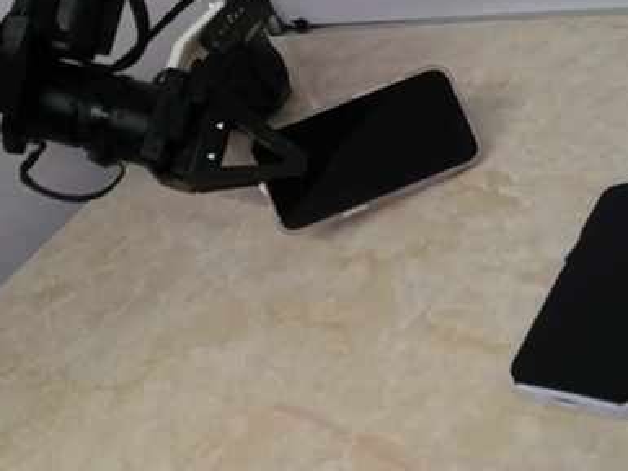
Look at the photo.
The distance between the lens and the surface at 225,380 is 514 mm.
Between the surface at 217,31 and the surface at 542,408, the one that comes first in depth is the surface at 542,408.
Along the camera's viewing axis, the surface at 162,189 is 765 mm out.
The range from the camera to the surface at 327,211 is 564 mm.
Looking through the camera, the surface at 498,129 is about 583 mm away.
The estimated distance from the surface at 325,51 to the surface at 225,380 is 432 mm.
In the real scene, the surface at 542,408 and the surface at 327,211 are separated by 225 mm, point to point.
